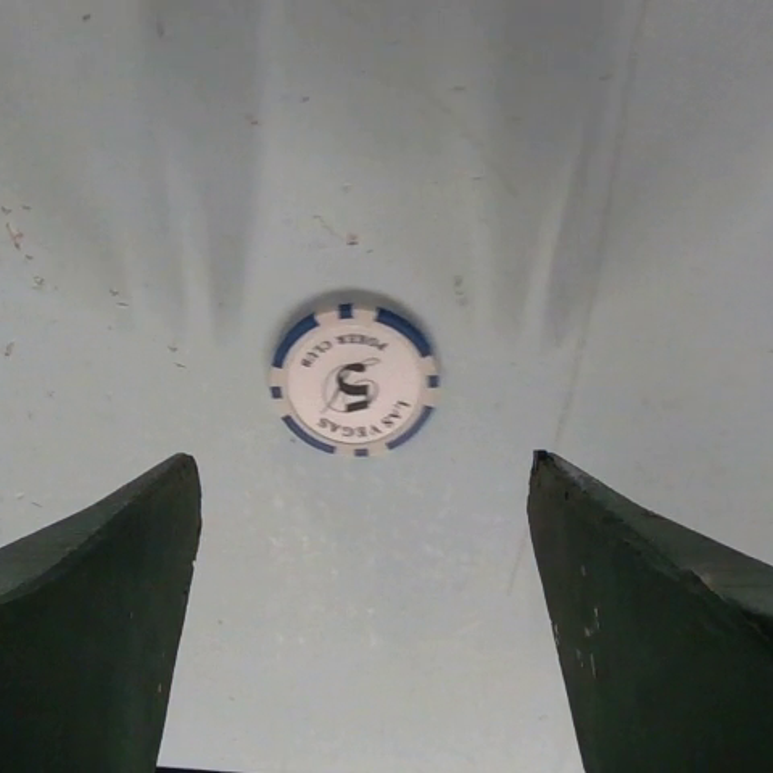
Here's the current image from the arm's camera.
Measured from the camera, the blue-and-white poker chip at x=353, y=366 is 166 mm away.
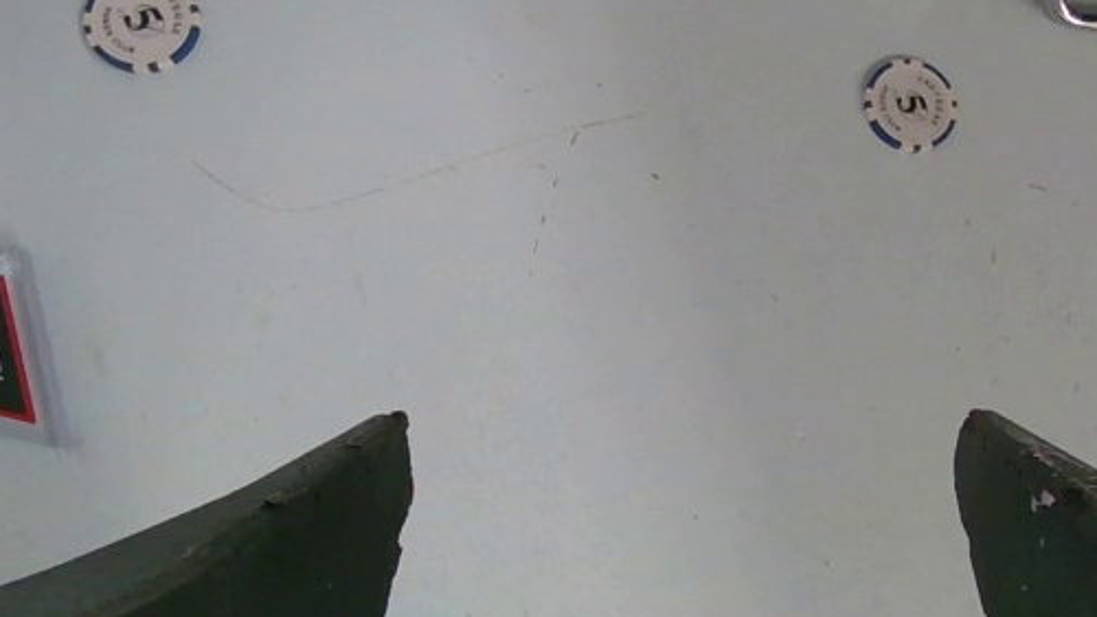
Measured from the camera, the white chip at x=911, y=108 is 391 mm away.
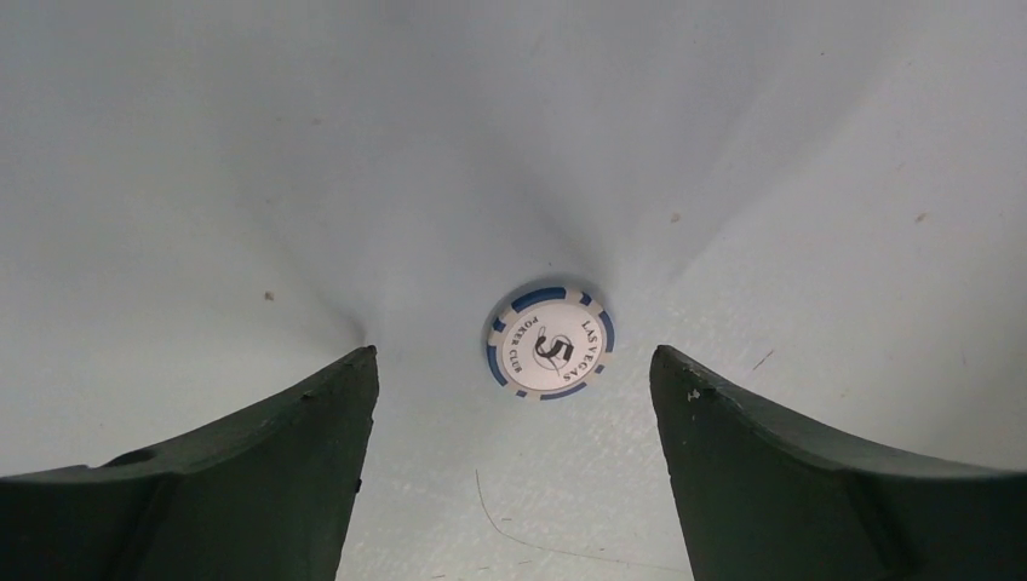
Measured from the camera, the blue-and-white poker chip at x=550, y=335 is 159 mm away.
